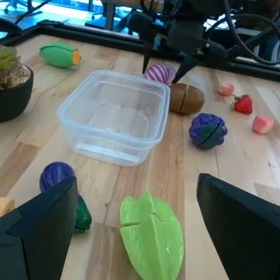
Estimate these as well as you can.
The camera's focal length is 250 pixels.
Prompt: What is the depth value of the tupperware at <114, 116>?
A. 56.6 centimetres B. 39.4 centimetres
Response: B. 39.4 centimetres

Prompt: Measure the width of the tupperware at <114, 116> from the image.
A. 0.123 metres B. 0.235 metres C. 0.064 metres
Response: A. 0.123 metres

